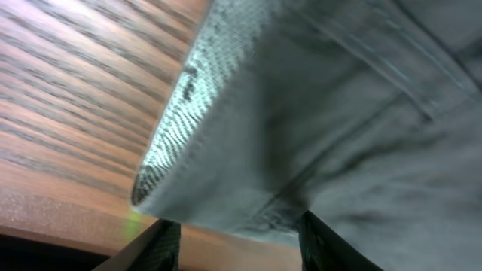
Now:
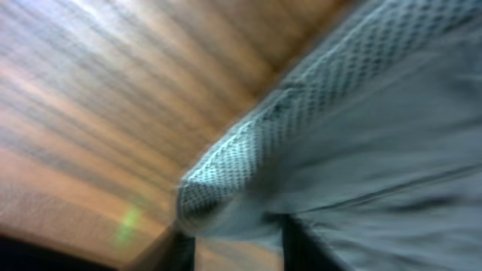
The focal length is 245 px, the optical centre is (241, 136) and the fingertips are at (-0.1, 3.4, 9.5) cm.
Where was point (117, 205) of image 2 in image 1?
[115, 201]
